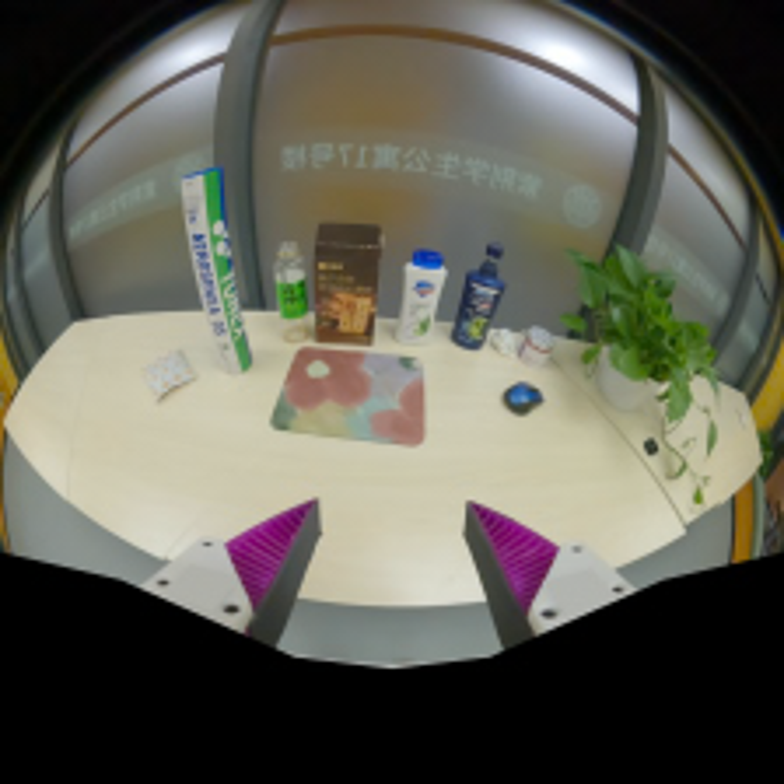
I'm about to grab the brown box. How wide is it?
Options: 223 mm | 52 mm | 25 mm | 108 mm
108 mm
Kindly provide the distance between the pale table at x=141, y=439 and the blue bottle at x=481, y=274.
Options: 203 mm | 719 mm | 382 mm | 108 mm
719 mm
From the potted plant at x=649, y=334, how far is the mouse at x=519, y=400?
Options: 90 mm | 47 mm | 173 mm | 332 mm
332 mm
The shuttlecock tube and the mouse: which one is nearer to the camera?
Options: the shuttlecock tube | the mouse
the shuttlecock tube
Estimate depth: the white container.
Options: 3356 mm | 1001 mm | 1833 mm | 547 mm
547 mm
